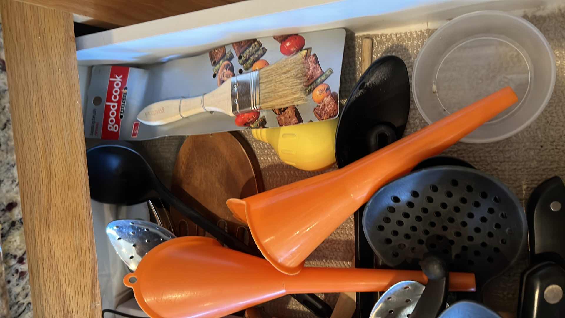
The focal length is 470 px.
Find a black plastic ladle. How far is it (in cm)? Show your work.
Position in the image: (139, 185)
Endpoints: (86, 155), (254, 252)
Size in pixels = √((254 − 86)² + (252 − 155)²) = 194 px
Real size ≈ 18.8 cm
Depth = focal length × real size ÷ size in pixels = 470 × 18.8 ÷ 194 = 45.5 cm
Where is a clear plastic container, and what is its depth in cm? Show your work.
Position in the image: (484, 71)
Endpoints: (412, 75), (554, 66)
Size in pixels = √((554 − 412)² + (75 − 66)²) = 142 px
Real size ≈ 10.7 cm
Depth = focal length × real size ÷ size in pixels = 470 × 10.7 ÷ 142 = 35.4 cm
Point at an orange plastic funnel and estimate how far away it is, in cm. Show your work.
Position in the image: (349, 187)
Endpoints: (254, 238), (514, 94)
Size in pixels = √((514 − 254)² + (238 − 94)²) = 297 px
Real size ≈ 20.4 cm
Depth = focal length × real size ÷ size in pixels = 470 × 20.4 ÷ 297 = 32.3 cm
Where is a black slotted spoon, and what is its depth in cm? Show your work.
Position in the image: (447, 221)
Endpoints: (364, 213), (526, 229)
Size in pixels = √((526 − 364)² + (229 − 213)²) = 163 px
Real size ≈ 11.1 cm
Depth = focal length × real size ÷ size in pixels = 470 × 11.1 ÷ 163 = 32.0 cm
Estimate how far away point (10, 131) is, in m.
0.339
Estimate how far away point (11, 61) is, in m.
0.346
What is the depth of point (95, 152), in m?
0.453
